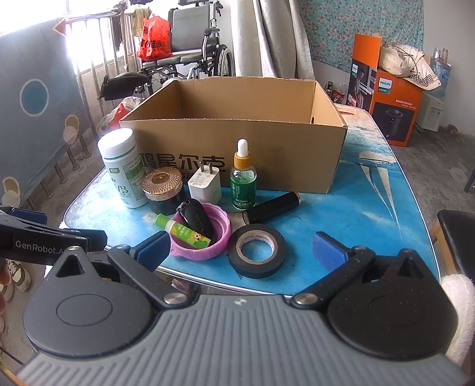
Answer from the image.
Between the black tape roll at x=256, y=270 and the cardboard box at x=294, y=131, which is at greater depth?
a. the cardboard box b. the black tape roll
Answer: a
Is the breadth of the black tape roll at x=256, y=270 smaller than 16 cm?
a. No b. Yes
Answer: b
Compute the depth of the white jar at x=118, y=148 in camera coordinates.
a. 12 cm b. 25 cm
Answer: b
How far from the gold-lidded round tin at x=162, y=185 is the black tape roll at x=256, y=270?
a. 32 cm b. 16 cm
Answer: b
